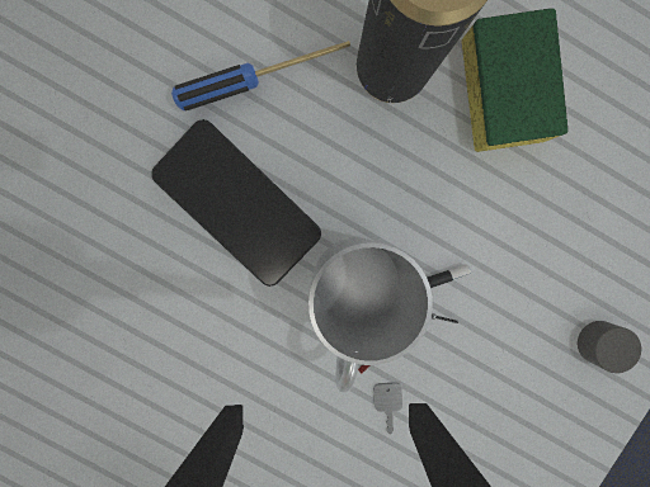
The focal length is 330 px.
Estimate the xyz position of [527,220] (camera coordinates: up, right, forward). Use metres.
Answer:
(0.022, 0.186, 0.302)

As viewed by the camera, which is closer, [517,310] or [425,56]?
[425,56]

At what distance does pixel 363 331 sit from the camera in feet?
0.915

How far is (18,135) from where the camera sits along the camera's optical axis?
0.294m

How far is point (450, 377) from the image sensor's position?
31.0cm

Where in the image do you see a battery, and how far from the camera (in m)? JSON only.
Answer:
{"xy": [448, 275], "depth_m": 0.294}

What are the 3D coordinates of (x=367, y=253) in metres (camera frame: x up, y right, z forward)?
(-0.009, 0.039, 0.299)

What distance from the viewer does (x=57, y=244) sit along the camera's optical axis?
0.300 m

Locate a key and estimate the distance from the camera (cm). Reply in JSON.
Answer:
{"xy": [387, 401], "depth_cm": 30.8}

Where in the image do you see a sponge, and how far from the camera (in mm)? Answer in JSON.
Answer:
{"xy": [514, 80], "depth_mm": 267}

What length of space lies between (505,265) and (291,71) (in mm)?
264

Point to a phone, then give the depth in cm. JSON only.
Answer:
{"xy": [236, 203], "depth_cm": 29.1}

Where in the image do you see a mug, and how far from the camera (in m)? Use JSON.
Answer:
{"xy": [367, 305], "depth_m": 0.301}

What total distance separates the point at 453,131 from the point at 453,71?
0.053 metres

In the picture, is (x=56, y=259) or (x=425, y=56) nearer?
(x=425, y=56)

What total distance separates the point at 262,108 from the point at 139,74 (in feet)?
0.371

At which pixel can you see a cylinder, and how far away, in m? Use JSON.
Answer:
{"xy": [610, 346], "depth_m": 0.288}

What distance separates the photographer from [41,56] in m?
0.291

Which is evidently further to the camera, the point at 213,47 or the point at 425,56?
the point at 213,47

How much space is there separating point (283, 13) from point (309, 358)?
31.3 cm

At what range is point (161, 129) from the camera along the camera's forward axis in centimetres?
29.5

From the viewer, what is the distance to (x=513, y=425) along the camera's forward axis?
0.313m

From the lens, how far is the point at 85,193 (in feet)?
0.976
